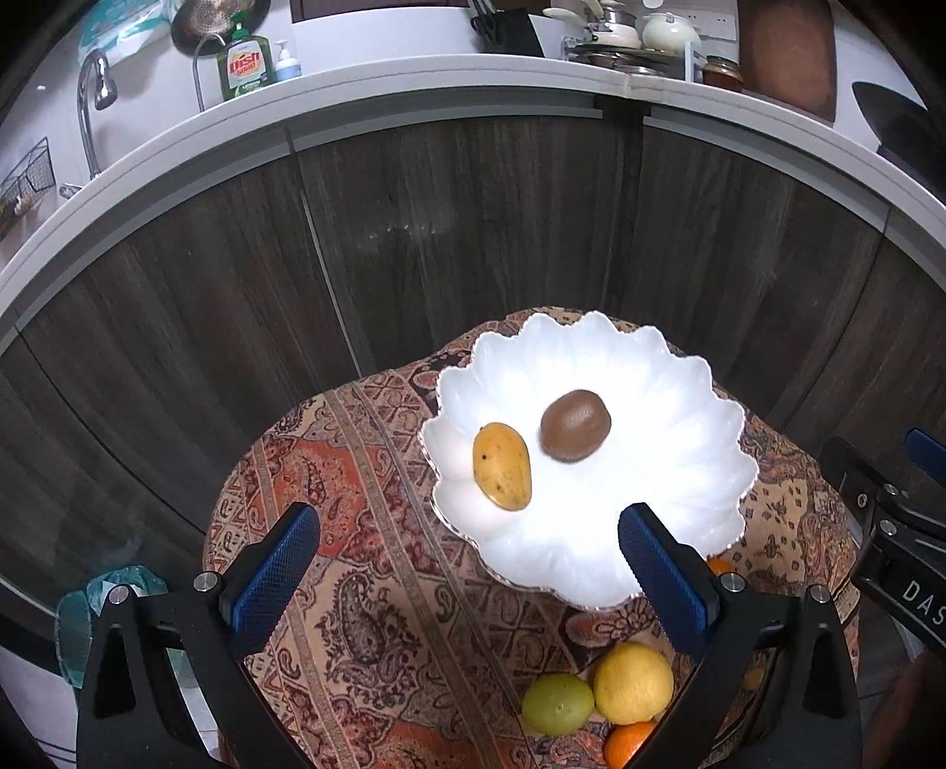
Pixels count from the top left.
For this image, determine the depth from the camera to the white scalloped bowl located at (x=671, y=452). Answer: About 30.8 cm
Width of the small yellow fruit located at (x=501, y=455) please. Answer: About 4.6 cm
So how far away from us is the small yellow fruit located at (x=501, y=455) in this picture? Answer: About 28.6 cm
